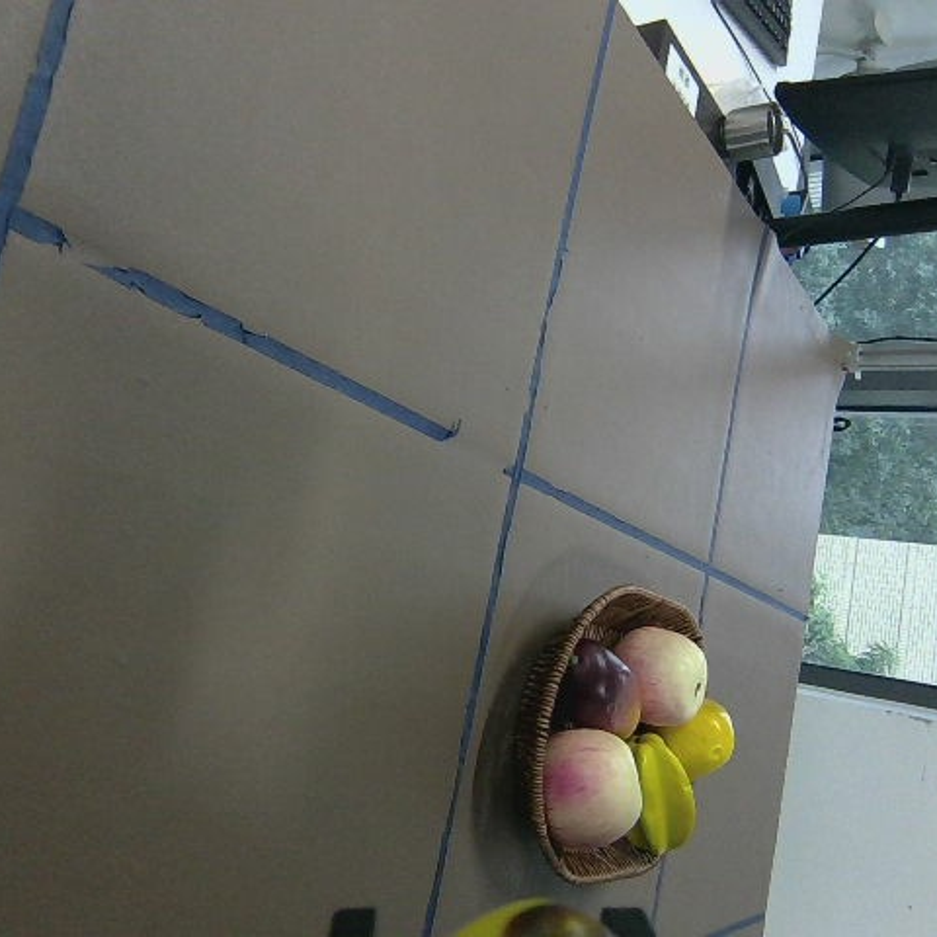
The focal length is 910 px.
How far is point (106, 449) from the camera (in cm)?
39.3
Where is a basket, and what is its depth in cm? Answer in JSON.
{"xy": [625, 610], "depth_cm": 73.5}
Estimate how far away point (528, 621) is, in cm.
67.7
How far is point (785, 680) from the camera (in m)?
1.205
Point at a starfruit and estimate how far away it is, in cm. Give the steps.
Position in the image: (668, 818)
Edges: (661, 854), (663, 738)
Size in the image = √((663 - 661)² + (854 - 738)²) = 116 px
Real size ≈ 9.2 cm
Distance = focal length × real size / size in the image = 910 × 9.2 / 116 = 72.2 cm
